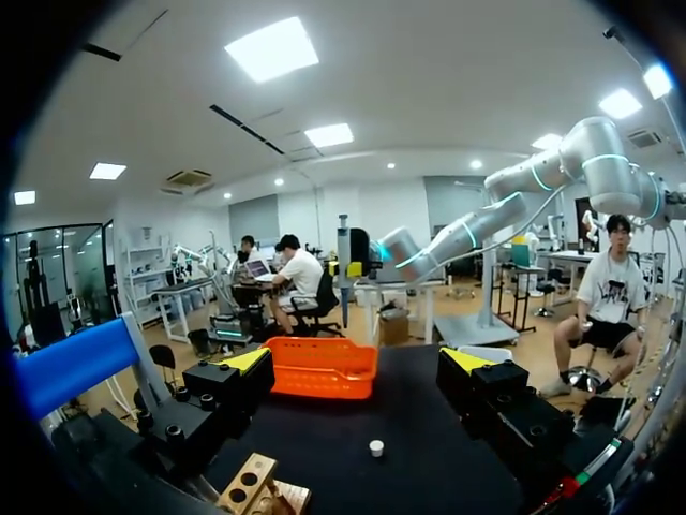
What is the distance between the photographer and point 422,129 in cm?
272.9

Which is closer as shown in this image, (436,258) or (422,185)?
(436,258)

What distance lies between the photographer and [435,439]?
0.952 ft

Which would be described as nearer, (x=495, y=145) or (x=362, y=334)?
(x=362, y=334)

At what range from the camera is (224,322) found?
2328 millimetres

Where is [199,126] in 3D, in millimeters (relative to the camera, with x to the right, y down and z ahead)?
(-1734, -1602, 1757)

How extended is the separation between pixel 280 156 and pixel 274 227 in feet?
8.536

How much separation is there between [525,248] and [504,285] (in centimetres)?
225.3

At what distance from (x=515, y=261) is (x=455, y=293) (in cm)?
182.5

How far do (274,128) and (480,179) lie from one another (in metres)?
4.846

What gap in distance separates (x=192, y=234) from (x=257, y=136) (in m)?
3.499

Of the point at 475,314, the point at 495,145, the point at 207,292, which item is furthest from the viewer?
the point at 207,292

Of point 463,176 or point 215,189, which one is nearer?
point 215,189

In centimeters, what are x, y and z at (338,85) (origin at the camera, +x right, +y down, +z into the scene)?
(-14.6, -176.1, 167.4)

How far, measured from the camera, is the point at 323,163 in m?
3.733

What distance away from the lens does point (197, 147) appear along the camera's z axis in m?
2.218

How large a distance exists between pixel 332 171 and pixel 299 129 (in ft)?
5.710

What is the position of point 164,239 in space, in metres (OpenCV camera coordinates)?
(-4.089, -0.606, 3.649)

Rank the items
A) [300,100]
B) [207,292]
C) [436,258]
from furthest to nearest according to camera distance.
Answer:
[207,292] > [300,100] > [436,258]

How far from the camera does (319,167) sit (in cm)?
392.9

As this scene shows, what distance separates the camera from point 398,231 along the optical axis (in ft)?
2.101

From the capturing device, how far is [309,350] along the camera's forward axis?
0.576 metres

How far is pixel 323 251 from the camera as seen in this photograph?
5355 millimetres
